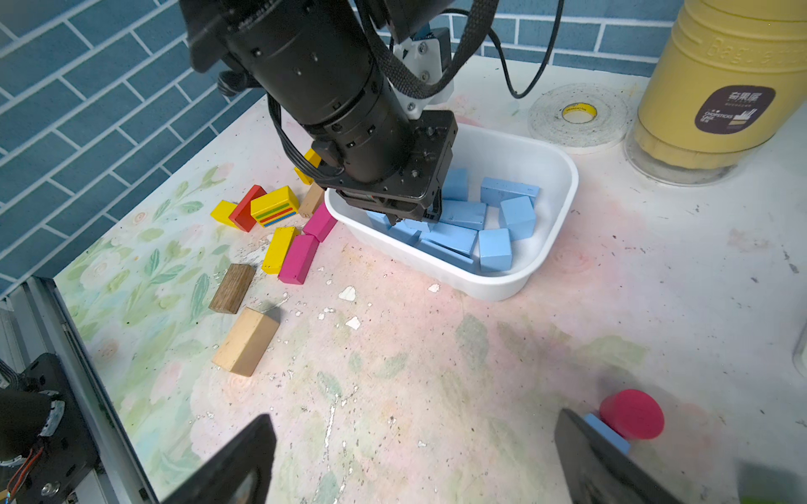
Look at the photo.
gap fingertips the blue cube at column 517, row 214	24.8cm
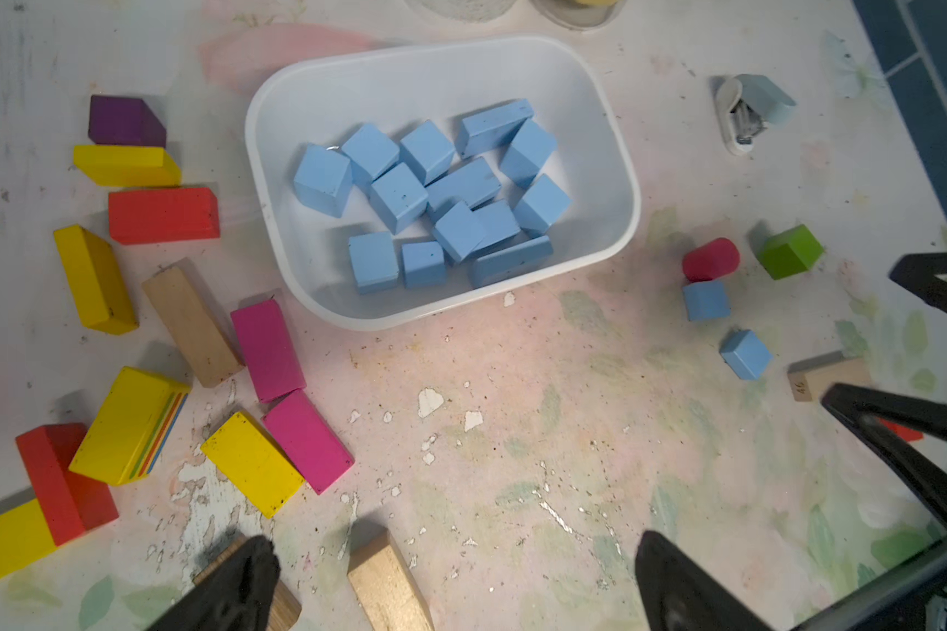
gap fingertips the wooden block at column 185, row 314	23.8cm
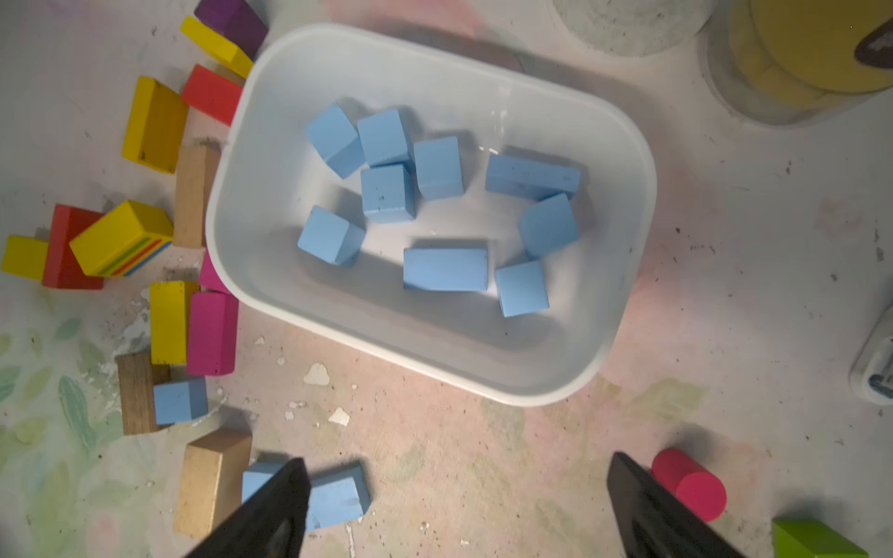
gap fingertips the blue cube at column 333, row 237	17.0cm
